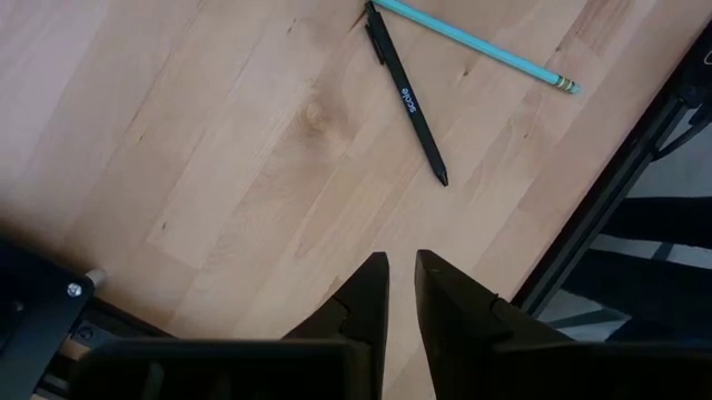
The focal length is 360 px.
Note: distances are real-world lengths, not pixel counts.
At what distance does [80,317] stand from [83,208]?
3.10 inches

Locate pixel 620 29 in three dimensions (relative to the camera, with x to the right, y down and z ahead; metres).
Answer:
(0.206, -0.138, 0.280)

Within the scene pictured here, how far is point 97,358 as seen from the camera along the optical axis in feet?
0.118

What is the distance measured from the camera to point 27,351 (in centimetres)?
25.3

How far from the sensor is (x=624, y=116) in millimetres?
293

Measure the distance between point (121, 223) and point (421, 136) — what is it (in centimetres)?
23.6

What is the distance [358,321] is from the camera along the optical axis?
0.209 ft

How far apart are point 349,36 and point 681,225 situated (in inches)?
39.80

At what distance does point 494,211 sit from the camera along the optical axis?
29.7 cm

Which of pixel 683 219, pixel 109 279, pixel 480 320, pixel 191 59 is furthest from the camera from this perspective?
pixel 683 219

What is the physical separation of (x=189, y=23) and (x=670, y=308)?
95.0 centimetres

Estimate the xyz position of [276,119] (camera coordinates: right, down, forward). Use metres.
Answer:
(-0.061, -0.063, 0.268)

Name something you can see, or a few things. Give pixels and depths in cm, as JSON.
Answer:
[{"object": "black pen", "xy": [406, 101], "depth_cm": 26.8}, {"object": "light blue pencil", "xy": [478, 48], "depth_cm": 26.9}]

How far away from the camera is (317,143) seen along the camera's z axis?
0.898ft

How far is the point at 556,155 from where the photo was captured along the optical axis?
293mm

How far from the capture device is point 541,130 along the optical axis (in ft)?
0.946

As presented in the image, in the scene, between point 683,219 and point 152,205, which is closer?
point 152,205

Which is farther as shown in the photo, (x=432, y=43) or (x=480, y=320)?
(x=432, y=43)
